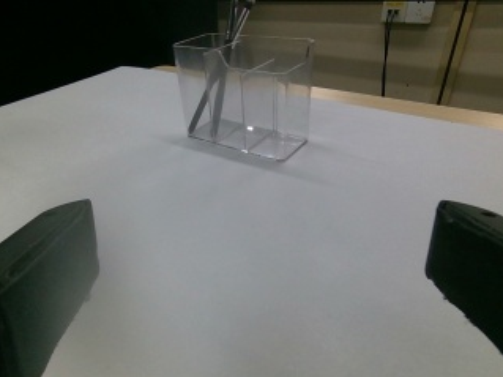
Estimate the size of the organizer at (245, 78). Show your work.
Physical size ≈ 13.1 cm
Edges: (182, 93), (310, 100)
Size in pixels = √((310 - 182)² + (100 - 93)²) = 128 px
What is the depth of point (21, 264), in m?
0.061
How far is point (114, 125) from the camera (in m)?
0.438
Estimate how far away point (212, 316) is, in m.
0.193
